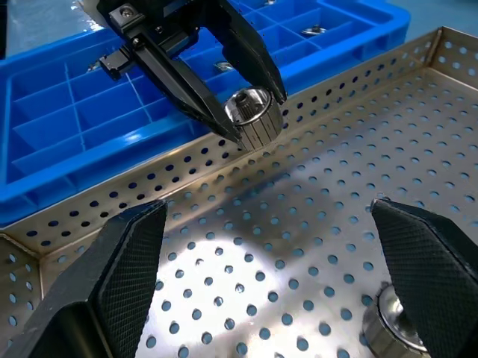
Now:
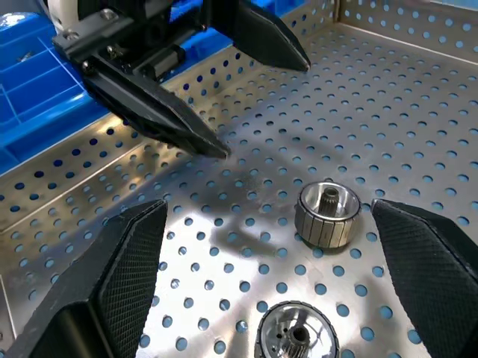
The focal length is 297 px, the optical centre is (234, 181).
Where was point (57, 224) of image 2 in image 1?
hidden
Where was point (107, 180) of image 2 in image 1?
hidden
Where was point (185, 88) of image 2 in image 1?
hidden
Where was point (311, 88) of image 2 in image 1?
[391, 145]
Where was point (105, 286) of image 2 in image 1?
on the gripper
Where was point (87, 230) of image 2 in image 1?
hidden
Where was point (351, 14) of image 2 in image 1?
[447, 61]
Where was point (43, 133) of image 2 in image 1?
[104, 164]
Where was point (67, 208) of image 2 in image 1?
hidden
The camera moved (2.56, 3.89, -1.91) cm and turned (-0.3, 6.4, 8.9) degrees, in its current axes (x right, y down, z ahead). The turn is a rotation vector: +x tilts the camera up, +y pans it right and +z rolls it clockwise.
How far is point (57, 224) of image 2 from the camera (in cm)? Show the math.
Same point in image 1: hidden, so can't triangulate
Estimated depth: about 23.0 cm
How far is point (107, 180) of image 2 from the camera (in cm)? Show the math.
Same point in image 1: hidden, so can't triangulate
Estimated depth: about 24.9 cm
